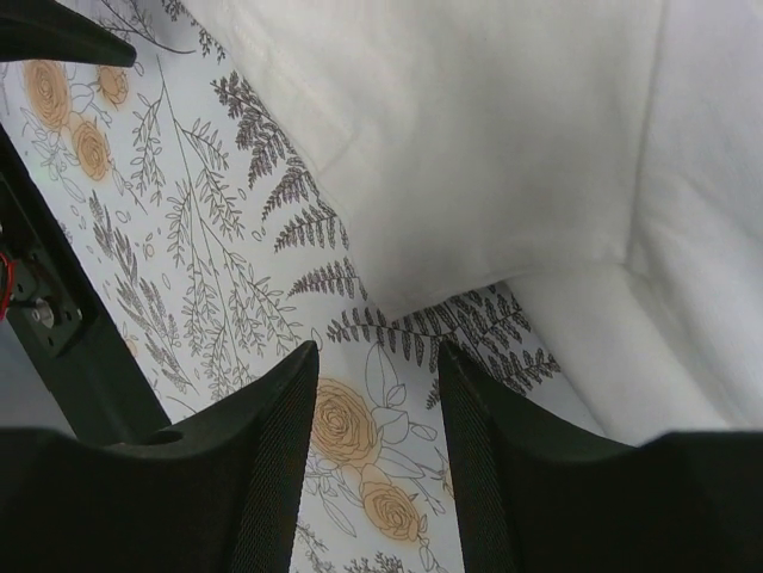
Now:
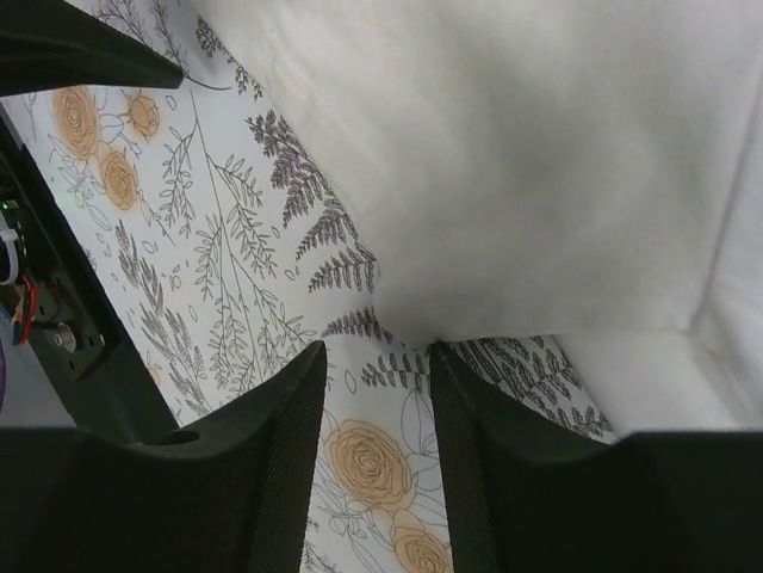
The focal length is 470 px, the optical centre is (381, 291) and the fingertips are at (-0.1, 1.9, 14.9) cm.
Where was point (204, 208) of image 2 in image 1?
[173, 173]
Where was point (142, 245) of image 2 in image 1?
[115, 215]
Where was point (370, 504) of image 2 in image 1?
[339, 461]
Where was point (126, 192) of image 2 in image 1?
[99, 162]
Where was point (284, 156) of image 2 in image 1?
[247, 117]
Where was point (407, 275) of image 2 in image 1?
[374, 235]
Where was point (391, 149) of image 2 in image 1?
[346, 102]
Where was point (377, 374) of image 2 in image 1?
[341, 329]
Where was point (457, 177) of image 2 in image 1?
[408, 125]
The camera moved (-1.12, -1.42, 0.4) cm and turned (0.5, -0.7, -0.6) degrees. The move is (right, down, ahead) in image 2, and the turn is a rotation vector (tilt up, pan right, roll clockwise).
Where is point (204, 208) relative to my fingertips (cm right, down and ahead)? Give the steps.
Match in image 1: (173, 173)
Lens distortion: small
Corrected for the turn = (173, 173) rotated by (-0.5, 0.7, 0.6) degrees = (181, 176)
Parallax in y = 176 - 208 = -32 px
Pixels from centre = 176 - 291 = -115 px
Depth = (focal length * move down - pixels from centre * move ahead) / parallax = (470 * (-1.42) - (-115) * 0.4) / (-32) = (-667.4 - (-46)) / (-32) = -621.4 / (-32) = 19.4 cm
Right of the camera = (x - centre x) * depth / focal length = (204 - 381) * 19.4 / 470 = -7.3 cm
Down from the camera = (y - centre y) * depth / focal length = (208 - 291) * 19.4 / 470 = -3.4 cm
Offset = (right, down, depth) - fingertips = (-7.3, -3.4, 19.4) - (-0.1, 1.9, 14.9) = (-7.2, -5.3, 4.5) cm
Between the fingers? no
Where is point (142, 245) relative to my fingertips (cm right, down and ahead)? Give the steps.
Match in image 1: (115, 215)
Lens distortion: small
Corrected for the turn = (115, 215) rotated by (-0.5, 0.7, 0.6) degrees = (124, 217)
Parallax in y = 217 - 245 = -28 px
Pixels from centre = 217 - 291 = -74 px
Depth = (focal length * move down - pixels from centre * move ahead) / parallax = (470 * (-1.42) - (-74) * 0.4) / (-28) = (-667.4 - (-29.6)) / (-28) = -637.8 / (-28) = 22.8 cm
Right of the camera = (x - centre x) * depth / focal length = (142 - 381) * 22.8 / 470 = -11.6 cm
Down from the camera = (y - centre y) * depth / focal length = (245 - 291) * 22.8 / 470 = -2.2 cm
Offset = (right, down, depth) - fingertips = (-11.6, -2.2, 22.8) - (-0.1, 1.9, 14.9) = (-11.5, -4.1, 7.9) cm
Between the fingers? no
